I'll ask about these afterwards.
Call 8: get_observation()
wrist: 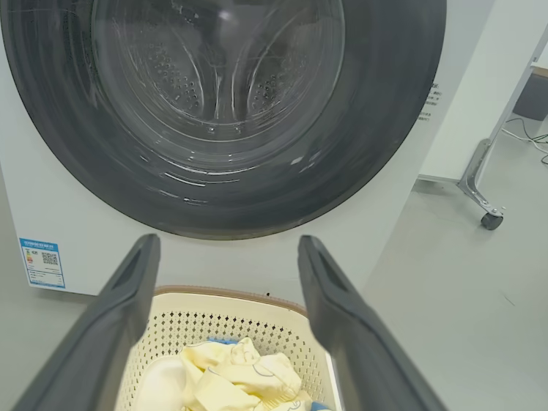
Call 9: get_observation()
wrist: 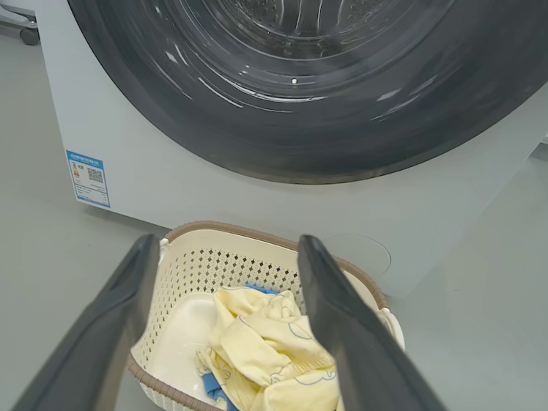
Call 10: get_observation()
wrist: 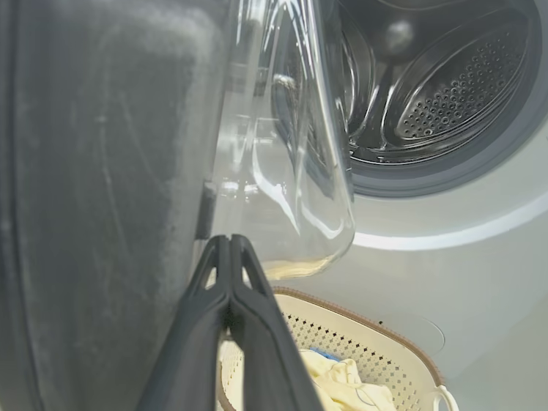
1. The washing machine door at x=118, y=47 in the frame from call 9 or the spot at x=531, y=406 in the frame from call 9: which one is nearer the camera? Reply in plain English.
The washing machine door at x=118, y=47 in the frame from call 9 is nearer the lens.
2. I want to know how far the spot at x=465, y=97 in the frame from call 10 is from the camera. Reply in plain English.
Maybe 17.2 inches.
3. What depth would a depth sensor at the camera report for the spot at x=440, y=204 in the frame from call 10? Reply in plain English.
19.9 inches.
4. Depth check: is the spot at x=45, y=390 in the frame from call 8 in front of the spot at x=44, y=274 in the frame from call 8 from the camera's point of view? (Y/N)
Y
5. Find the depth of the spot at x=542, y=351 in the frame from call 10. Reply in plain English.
Looks like 31.5 inches.
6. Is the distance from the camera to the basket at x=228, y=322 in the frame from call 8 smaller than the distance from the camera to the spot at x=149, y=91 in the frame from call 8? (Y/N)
N
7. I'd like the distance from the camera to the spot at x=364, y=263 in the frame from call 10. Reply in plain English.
About 22.5 inches.
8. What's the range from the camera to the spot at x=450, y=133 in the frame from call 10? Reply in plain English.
18.2 inches or so.
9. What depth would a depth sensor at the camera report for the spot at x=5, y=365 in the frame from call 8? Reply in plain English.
Maybe 19.4 inches.
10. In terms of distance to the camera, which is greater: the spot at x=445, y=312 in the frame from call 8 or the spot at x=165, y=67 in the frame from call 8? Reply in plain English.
The spot at x=445, y=312 in the frame from call 8 is deeper.
